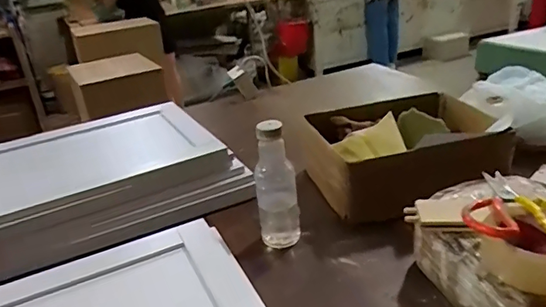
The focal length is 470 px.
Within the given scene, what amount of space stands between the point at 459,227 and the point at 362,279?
0.15m

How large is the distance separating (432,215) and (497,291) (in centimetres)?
14.4

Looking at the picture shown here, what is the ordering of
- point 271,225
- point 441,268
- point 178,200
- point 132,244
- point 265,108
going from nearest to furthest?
point 441,268 < point 132,244 < point 271,225 < point 178,200 < point 265,108

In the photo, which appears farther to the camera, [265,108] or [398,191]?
[265,108]

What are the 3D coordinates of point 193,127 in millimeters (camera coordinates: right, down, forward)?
(-192, -63, 1132)

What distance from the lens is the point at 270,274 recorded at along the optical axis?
0.68 metres

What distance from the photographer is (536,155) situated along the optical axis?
903mm

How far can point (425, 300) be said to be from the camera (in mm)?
620

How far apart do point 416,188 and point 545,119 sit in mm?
306

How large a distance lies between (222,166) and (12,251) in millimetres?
366

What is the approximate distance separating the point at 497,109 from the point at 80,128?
0.86 m

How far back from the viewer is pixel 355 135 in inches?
34.48

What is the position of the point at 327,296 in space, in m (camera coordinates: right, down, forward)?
(0.072, 0.188, 0.619)

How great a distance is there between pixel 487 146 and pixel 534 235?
0.840 feet

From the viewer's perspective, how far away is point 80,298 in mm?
608

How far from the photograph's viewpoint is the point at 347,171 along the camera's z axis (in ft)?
2.45

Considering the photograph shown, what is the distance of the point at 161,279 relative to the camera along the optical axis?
62.6 centimetres

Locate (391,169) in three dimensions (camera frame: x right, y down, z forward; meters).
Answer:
(0.190, 0.025, 0.753)

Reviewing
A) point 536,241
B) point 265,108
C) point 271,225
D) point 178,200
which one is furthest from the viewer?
point 265,108

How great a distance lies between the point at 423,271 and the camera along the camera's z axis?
64.7cm

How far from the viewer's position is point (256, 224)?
0.84m

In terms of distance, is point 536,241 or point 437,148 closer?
point 536,241

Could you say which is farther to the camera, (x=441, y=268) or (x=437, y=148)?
(x=437, y=148)
